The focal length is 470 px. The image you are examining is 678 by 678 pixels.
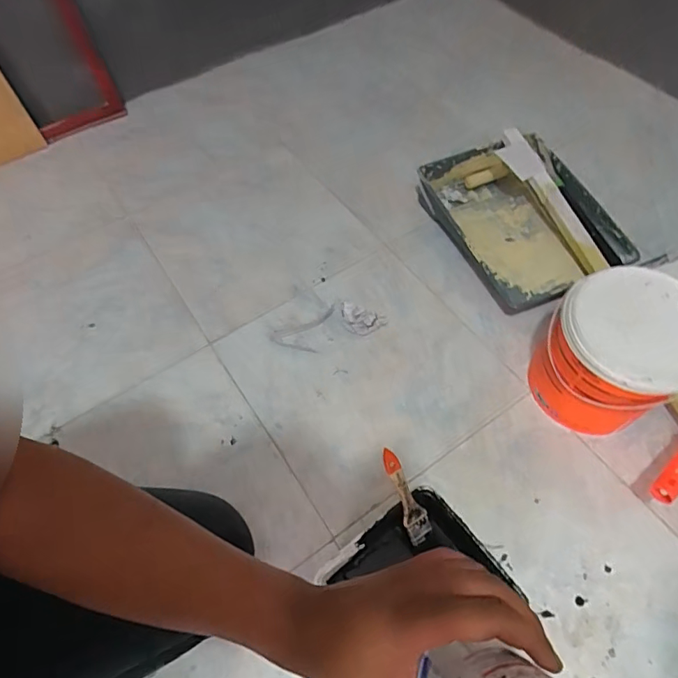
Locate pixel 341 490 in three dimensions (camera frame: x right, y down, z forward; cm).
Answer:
(0.4, 22.3, 69.4)

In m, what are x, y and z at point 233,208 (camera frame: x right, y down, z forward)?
(-0.221, -0.272, 0.990)

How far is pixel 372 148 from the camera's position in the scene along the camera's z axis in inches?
47.30

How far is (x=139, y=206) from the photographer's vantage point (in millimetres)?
1008

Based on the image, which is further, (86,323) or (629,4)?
(629,4)

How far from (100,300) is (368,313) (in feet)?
1.638

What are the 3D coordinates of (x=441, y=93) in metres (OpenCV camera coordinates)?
(0.254, -0.610, 1.173)

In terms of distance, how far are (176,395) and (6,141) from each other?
0.778 m

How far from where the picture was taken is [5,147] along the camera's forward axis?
42.64 inches

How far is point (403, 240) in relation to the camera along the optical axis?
93.3 cm

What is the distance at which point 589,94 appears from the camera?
119.8 cm

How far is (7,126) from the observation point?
103.0 centimetres

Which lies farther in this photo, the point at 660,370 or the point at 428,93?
the point at 428,93

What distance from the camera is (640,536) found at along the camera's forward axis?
25.29 inches

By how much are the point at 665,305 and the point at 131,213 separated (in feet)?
3.190

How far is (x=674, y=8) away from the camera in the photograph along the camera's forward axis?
1.117 m

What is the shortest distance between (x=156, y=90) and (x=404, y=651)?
1.319 metres

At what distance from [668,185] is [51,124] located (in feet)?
4.309

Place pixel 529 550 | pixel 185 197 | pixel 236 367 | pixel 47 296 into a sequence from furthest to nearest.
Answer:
pixel 185 197, pixel 47 296, pixel 236 367, pixel 529 550

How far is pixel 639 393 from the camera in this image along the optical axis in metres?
0.580

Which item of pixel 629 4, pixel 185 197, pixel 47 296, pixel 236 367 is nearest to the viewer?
pixel 236 367

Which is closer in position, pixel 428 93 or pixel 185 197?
pixel 185 197

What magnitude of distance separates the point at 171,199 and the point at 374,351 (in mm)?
572
